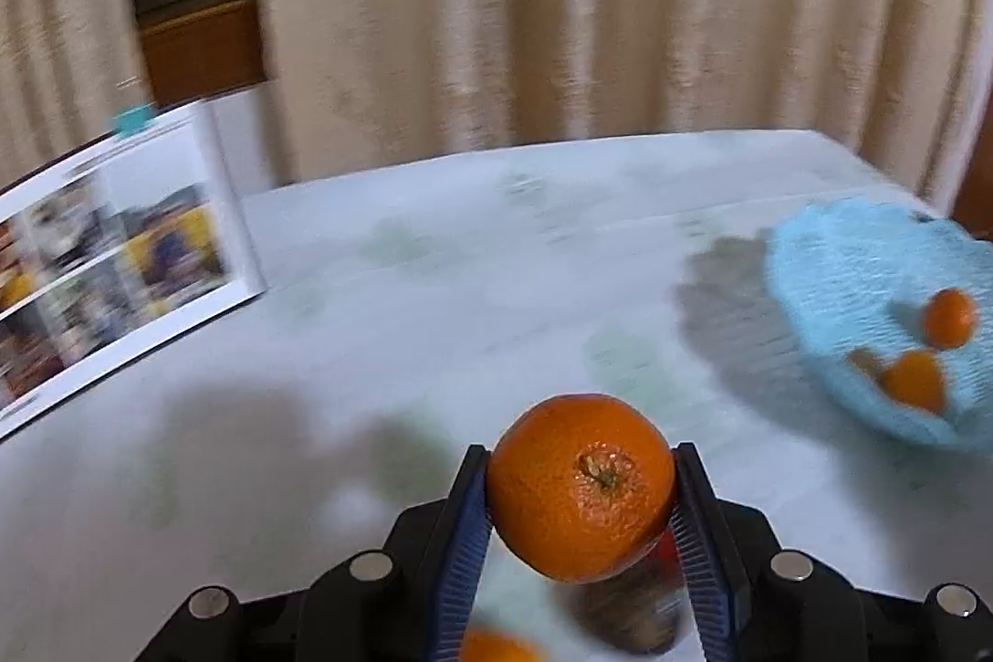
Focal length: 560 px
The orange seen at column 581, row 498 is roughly 37 mm across.
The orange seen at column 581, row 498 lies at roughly 96 mm from the camera.
